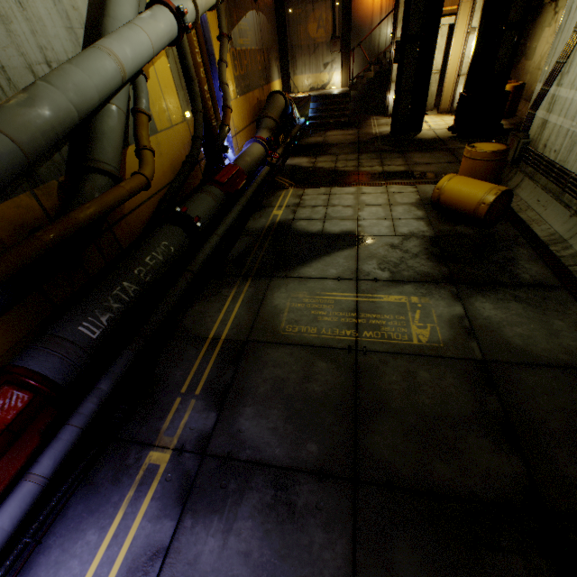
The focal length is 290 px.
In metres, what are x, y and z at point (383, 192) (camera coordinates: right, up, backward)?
(2.50, 2.53, -7.59)

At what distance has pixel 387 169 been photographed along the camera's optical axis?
888 centimetres

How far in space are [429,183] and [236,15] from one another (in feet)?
30.8

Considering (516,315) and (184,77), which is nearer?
(516,315)

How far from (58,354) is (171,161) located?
5.39m

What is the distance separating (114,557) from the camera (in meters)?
2.38

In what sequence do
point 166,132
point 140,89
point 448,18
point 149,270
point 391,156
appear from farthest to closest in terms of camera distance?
point 448,18 → point 391,156 → point 166,132 → point 140,89 → point 149,270

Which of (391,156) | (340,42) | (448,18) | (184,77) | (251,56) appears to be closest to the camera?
(184,77)

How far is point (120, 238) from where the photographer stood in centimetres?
558

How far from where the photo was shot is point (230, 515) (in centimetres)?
253

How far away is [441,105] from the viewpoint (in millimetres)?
14242

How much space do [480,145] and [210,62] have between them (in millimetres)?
8263

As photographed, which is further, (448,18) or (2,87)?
(448,18)

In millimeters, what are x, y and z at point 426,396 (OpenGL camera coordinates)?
(1530, -1191, -3189)

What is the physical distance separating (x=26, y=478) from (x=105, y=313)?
72.8 inches

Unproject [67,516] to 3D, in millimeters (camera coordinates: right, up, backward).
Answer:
(-2029, -2087, -2645)

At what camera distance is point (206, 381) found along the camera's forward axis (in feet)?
11.9

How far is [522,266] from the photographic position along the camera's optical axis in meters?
4.73

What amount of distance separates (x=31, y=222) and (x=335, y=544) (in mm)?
5238

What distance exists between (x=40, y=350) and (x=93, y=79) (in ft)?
10.7

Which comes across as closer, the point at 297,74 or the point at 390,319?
the point at 390,319

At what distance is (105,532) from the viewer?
2.52 metres

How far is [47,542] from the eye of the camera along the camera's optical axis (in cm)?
251
